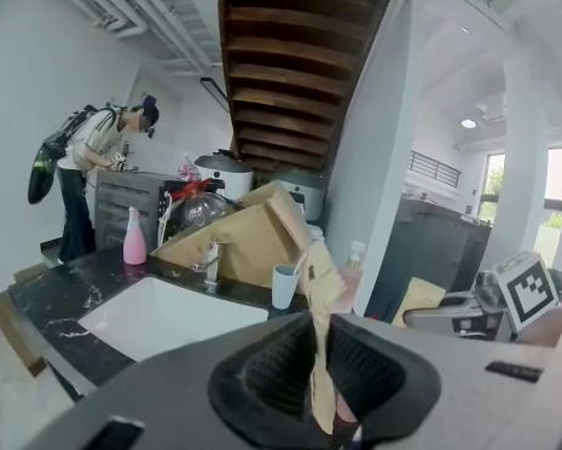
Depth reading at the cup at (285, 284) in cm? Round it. 53 cm
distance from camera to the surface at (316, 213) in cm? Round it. 166 cm
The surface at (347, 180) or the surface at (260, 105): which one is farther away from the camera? The surface at (260, 105)
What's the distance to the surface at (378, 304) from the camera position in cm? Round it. 92 cm
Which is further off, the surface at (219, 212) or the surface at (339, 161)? The surface at (339, 161)
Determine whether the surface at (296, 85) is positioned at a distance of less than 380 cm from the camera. Yes
